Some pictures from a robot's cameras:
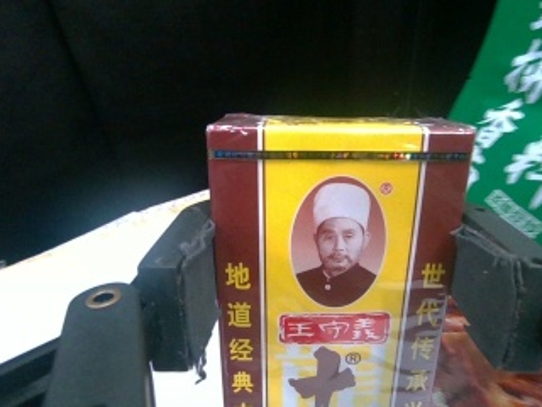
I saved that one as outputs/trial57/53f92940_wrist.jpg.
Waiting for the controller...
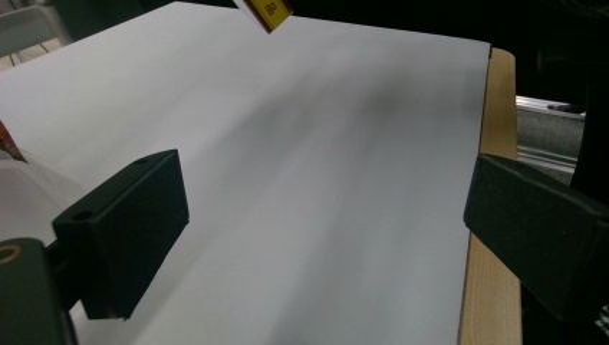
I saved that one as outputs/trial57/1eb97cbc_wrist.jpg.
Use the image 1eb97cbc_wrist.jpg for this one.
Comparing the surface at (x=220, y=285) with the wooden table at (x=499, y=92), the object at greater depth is the wooden table at (x=499, y=92).
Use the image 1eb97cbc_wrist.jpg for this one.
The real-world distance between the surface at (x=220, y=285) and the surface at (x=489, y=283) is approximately 14.5 centimetres.
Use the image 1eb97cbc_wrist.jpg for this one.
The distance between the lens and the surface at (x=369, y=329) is 14.9 centimetres.
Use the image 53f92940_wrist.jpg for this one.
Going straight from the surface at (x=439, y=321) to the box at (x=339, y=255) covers 3.2 centimetres.
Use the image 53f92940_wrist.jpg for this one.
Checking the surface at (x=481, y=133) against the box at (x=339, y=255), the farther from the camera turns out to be the surface at (x=481, y=133).
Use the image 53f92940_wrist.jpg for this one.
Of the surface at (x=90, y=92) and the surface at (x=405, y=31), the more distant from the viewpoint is the surface at (x=405, y=31).
